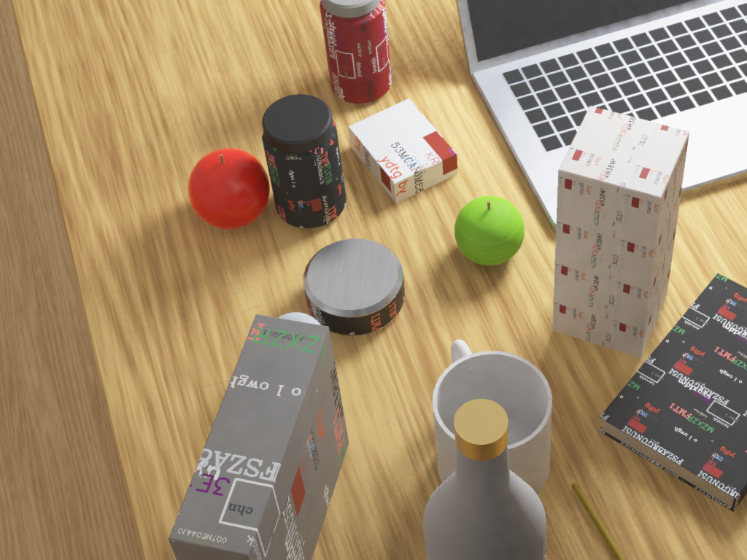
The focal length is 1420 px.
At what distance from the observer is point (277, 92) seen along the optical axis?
4.554ft

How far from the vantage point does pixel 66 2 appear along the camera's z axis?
4.912ft

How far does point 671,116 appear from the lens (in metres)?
1.310

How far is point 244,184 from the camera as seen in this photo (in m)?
1.237

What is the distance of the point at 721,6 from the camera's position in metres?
1.396

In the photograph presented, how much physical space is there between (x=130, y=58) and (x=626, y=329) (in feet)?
1.968

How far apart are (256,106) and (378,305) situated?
0.996 feet

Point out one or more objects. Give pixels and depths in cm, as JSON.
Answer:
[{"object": "laptop", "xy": [612, 70], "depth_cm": 135.4}, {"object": "box", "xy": [403, 150], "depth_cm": 128.8}]

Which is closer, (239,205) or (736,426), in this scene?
(736,426)

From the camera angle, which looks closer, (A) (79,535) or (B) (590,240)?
(B) (590,240)

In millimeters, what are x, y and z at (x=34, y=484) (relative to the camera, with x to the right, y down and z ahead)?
(-469, 283, 1958)

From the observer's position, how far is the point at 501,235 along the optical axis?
46.98 inches

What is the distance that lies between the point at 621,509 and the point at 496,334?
190mm

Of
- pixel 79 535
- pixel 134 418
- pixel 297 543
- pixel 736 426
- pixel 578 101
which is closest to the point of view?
pixel 297 543

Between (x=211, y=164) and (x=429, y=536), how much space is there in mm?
491

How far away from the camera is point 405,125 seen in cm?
130.8

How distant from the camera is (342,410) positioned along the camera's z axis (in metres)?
1.092

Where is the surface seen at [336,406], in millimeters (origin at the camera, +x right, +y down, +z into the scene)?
(-28, 96, 1071)
